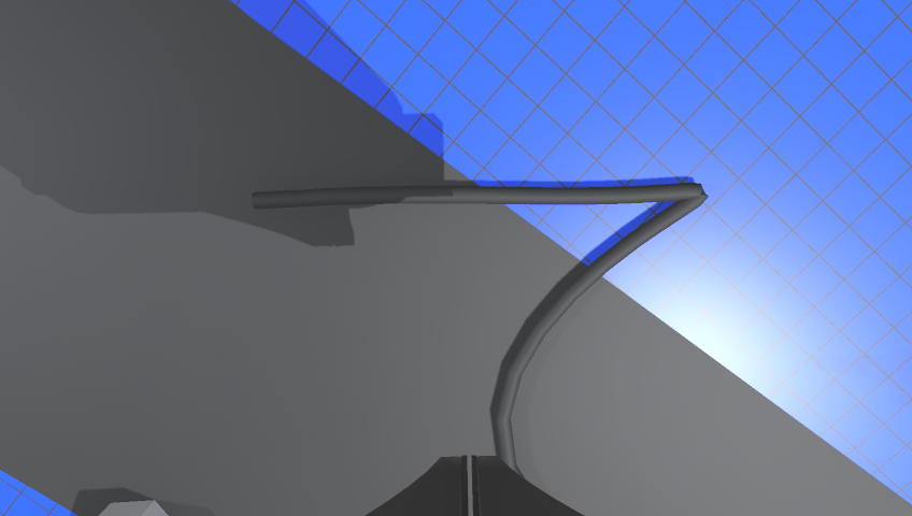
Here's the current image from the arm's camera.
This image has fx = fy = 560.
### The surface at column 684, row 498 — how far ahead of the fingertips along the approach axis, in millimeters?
84 mm

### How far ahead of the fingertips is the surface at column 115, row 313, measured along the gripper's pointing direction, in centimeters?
8.2 cm

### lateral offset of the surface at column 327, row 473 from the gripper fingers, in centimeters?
left 5.6 cm

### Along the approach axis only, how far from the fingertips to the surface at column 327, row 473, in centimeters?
8.4 cm

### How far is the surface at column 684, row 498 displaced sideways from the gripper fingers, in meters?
right 0.088 m

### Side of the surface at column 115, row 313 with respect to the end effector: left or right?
left

